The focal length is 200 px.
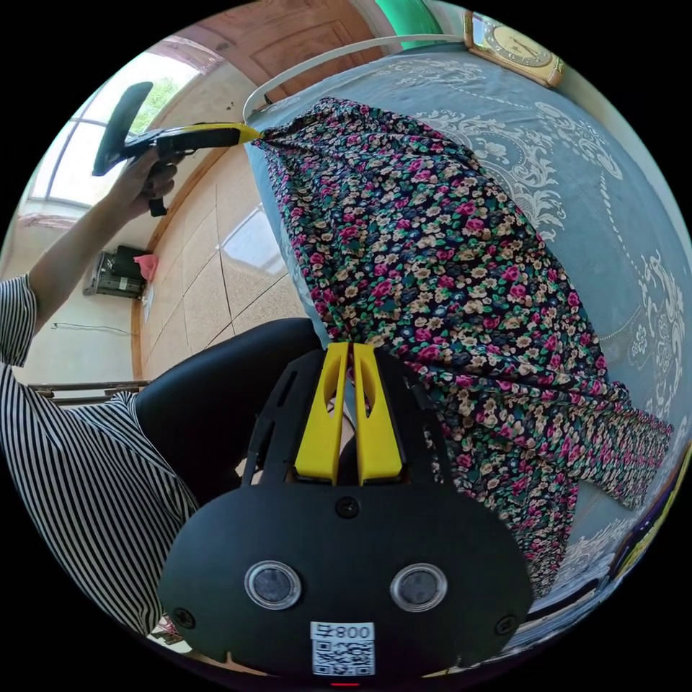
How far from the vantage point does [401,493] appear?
0.05 metres

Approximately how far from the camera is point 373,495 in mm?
47
